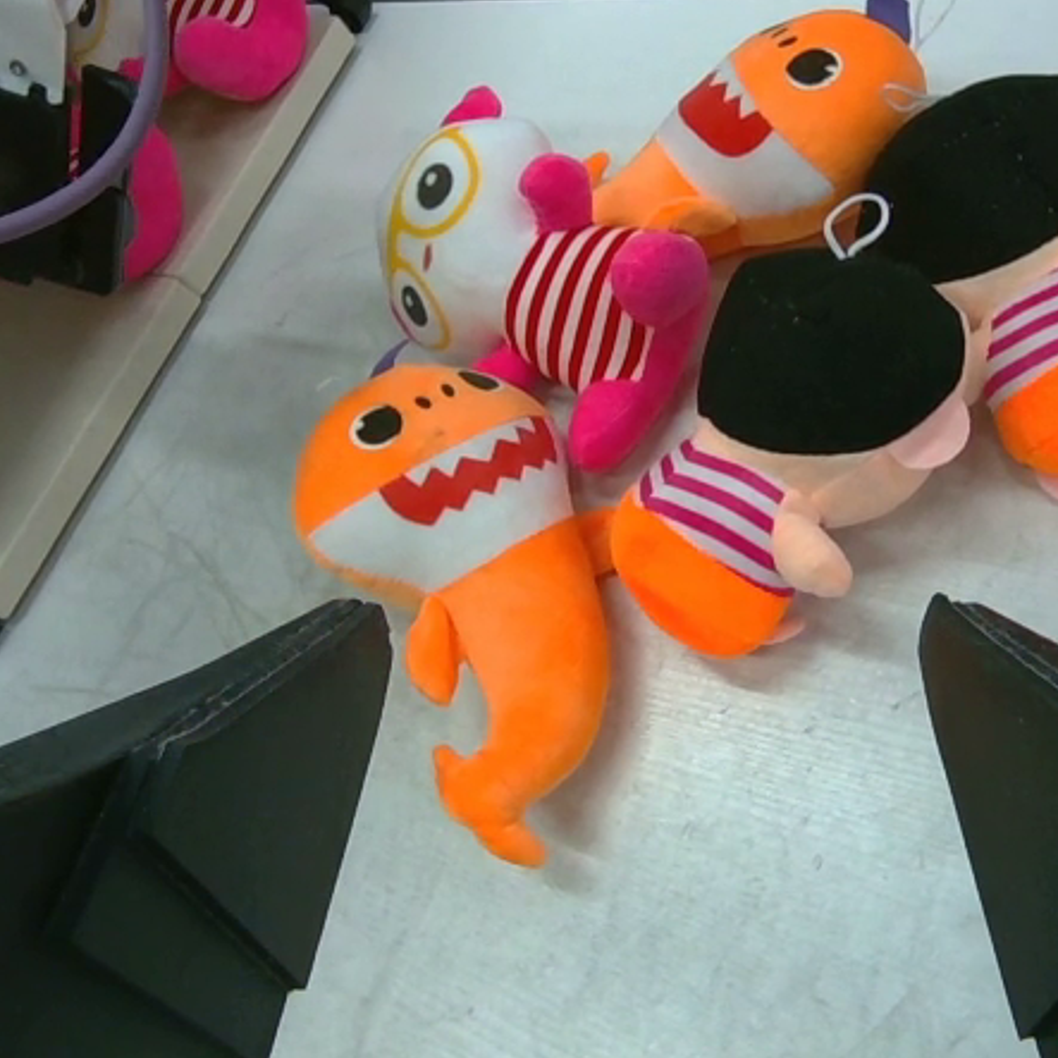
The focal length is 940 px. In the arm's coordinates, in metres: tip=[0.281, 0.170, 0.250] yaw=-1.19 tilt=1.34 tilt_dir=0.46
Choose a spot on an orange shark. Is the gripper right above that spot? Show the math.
Orange shark: pixel (433, 478)
Spot straight below the gripper: (857, 810)
Error right in the picture ~ -0.150 m
Error up in the picture ~ 0.128 m
Picture right, in the arm's axes = (cos(yaw), sin(yaw)) = (cos(-1.19), sin(-1.19)) = (0.372, -0.928)
Picture up, in the arm's axes = (-sin(yaw), cos(yaw)) = (0.928, 0.372)
Move = error right * picture right + error up * picture up = -0.150 * (0.372, -0.928) + 0.128 * (0.928, 0.372) = (0.063, 0.187) m
Goal = tip + move = (0.281, 0.170) + (0.063, 0.187) = (0.344, 0.357) m
Length of the move = sqrt(0.063**2 + 0.187**2) = 0.197 m
Lined up (within 0.02 m)? 0.197 >= 0.02, so no
